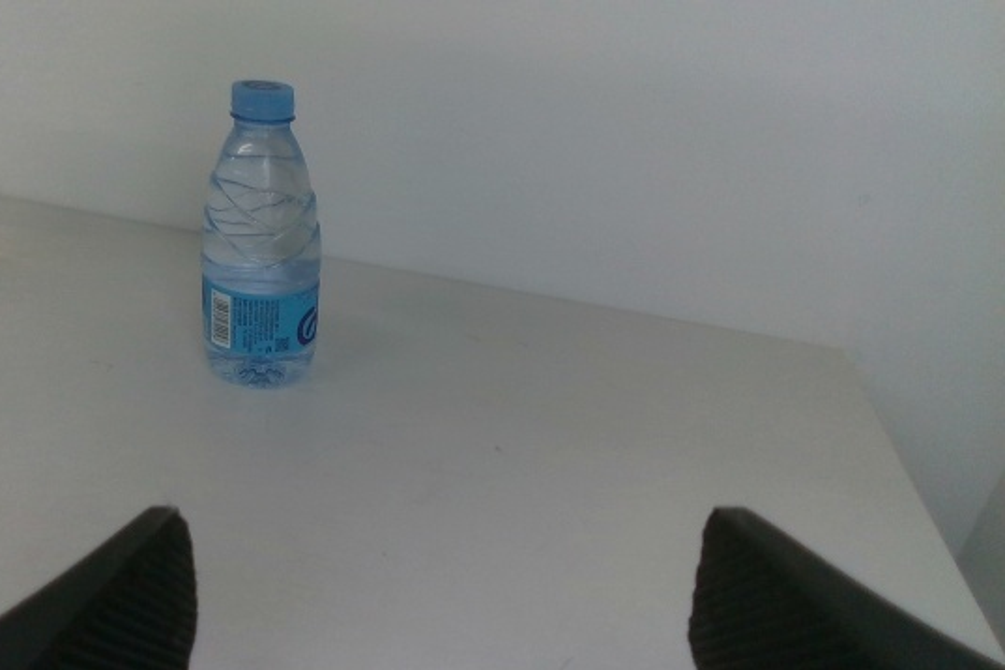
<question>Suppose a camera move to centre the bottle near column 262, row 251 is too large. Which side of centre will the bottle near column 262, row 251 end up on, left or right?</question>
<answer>right</answer>
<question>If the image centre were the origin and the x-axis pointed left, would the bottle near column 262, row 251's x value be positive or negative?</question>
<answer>positive</answer>
